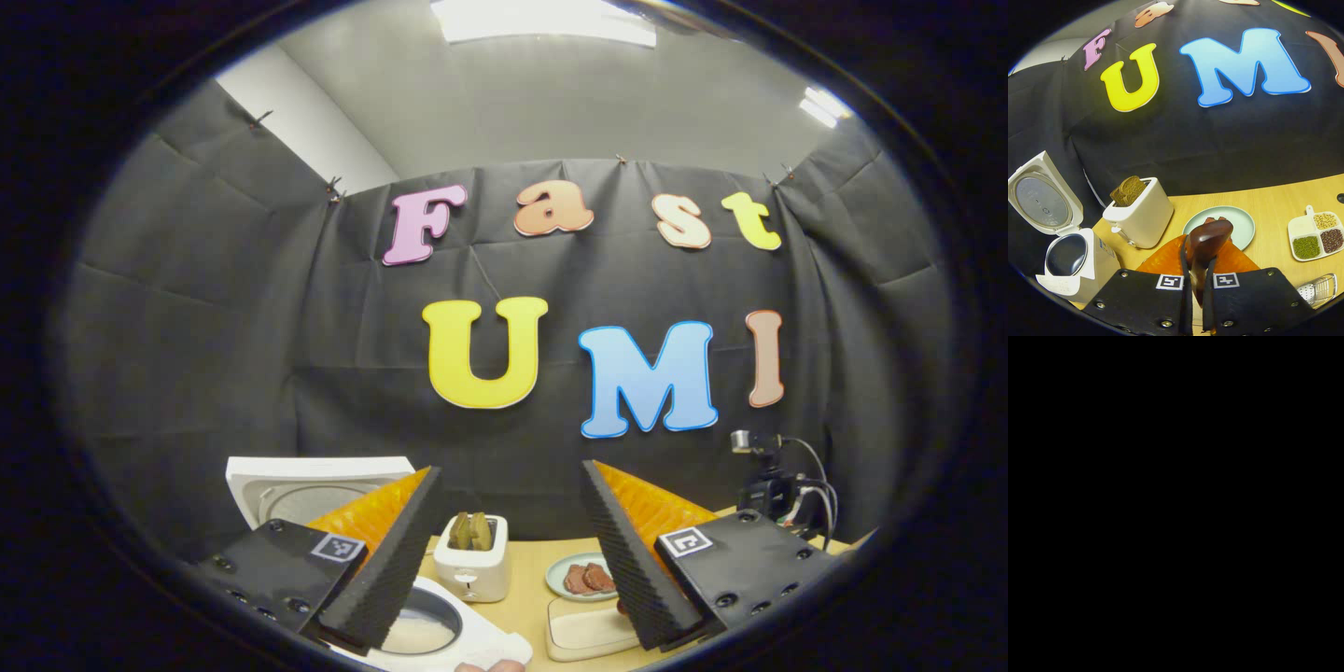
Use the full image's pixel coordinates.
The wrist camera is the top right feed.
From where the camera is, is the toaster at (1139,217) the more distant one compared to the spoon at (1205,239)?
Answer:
yes
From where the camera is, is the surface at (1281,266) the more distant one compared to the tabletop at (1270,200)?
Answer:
no
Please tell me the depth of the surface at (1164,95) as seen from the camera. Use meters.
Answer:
Roughly 0.427 meters from the viewpoint.
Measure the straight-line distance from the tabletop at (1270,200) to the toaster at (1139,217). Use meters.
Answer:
About 0.386 meters.
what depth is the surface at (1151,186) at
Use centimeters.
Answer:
Approximately 43.4 centimeters.
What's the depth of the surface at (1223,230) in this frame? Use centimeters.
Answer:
Somewhere near 8.4 centimeters.
